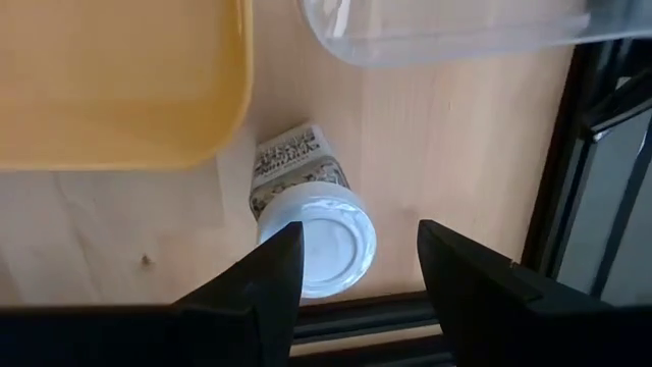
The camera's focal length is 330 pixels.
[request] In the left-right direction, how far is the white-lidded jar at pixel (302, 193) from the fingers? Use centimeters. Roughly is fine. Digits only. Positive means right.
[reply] -2
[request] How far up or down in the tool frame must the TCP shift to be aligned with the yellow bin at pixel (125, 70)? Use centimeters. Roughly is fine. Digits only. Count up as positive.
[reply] 5
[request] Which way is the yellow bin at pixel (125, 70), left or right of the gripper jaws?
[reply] left
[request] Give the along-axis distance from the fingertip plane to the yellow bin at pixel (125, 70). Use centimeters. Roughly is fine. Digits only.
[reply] 10
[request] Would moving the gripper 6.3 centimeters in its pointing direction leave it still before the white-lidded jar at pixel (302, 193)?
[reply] No
